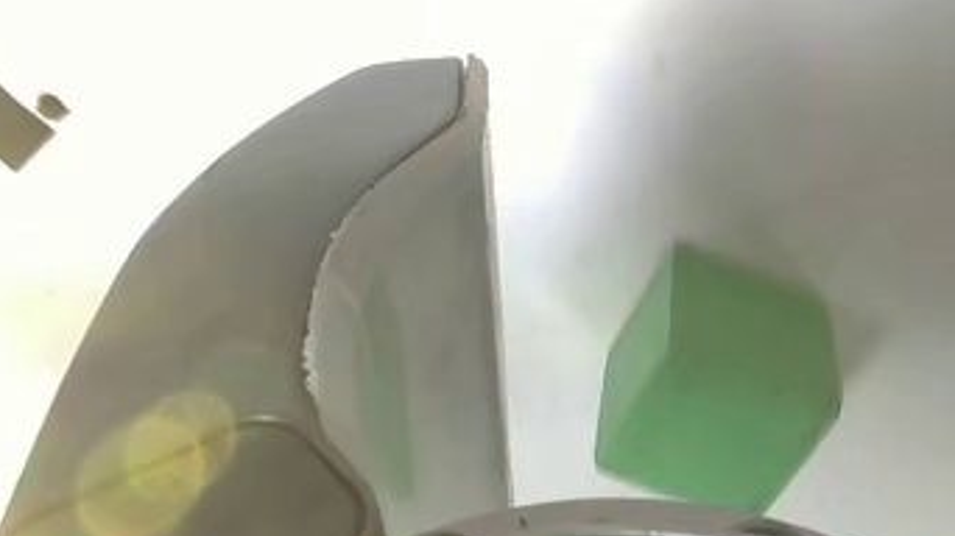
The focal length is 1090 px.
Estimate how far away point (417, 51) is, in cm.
24.4
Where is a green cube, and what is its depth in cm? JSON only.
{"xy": [719, 403], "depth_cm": 23.1}
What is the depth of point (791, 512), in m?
0.294
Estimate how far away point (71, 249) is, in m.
0.294
